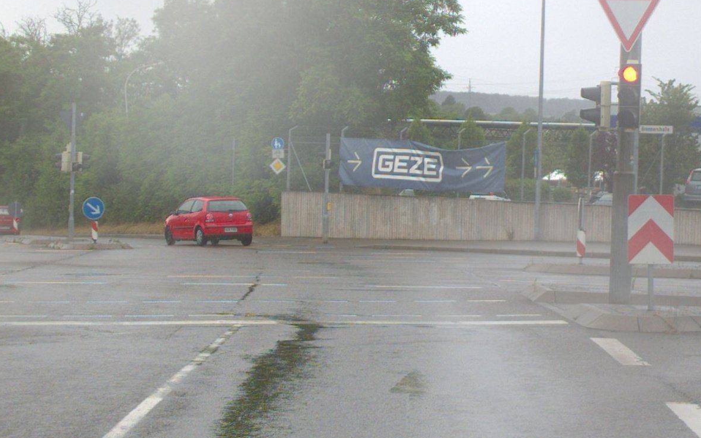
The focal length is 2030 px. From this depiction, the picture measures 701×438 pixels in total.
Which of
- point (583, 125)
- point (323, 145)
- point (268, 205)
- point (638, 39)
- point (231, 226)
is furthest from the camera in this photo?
point (268, 205)

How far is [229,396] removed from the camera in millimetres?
14582

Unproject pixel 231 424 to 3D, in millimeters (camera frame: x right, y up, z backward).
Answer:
(-739, -1273, -12650)

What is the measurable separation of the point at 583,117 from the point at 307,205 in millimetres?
44652

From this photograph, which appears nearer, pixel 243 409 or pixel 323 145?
pixel 243 409

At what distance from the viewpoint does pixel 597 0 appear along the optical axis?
25420 millimetres

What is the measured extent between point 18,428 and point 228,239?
153 feet

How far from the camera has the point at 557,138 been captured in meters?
25.6

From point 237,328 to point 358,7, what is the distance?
47.5 m

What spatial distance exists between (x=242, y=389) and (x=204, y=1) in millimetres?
64330

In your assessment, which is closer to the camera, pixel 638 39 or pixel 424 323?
pixel 424 323

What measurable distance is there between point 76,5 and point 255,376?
10405 millimetres

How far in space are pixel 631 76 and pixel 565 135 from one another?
96 cm

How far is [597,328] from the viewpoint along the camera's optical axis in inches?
851

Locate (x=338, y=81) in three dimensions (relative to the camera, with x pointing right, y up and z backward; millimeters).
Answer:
(-414, 4532, -67527)

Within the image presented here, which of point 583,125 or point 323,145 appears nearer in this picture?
point 583,125

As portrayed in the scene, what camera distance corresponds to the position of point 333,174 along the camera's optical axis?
6814cm

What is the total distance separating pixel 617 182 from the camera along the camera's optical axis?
2191 centimetres

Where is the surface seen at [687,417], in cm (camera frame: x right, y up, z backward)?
(224, -132, -1347)

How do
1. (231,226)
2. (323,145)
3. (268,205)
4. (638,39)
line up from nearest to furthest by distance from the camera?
(638,39)
(231,226)
(323,145)
(268,205)

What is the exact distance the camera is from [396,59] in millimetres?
68491

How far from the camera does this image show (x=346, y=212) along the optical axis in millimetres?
60759

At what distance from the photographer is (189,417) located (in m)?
13.0
